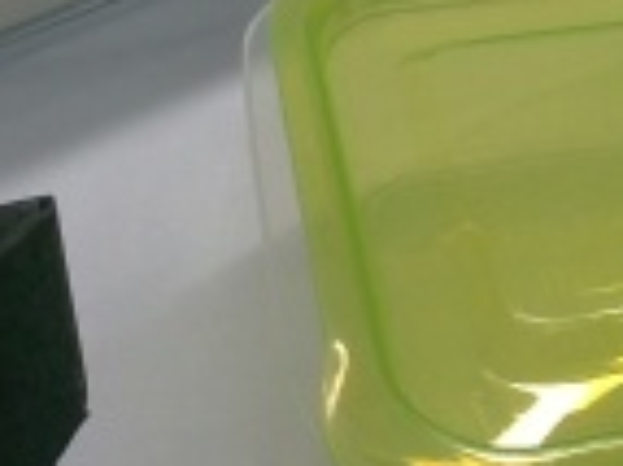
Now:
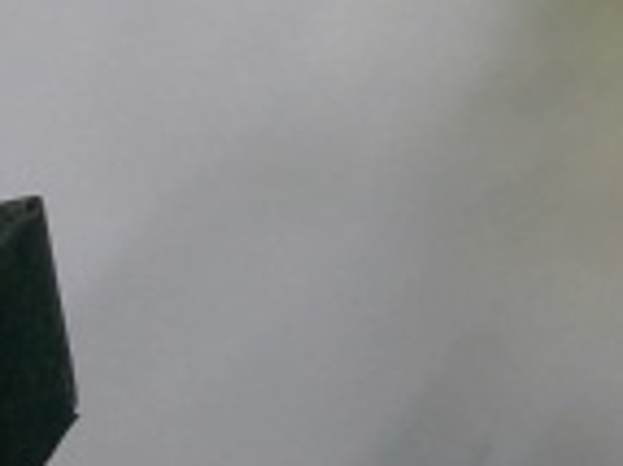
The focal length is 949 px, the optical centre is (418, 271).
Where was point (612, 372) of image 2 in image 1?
out of view
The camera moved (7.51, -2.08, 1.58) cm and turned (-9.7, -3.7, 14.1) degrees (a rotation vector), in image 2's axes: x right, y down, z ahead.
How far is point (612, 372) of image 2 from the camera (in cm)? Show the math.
In image 1: out of view, so can't triangulate
Estimated depth ≈ 14.3 cm
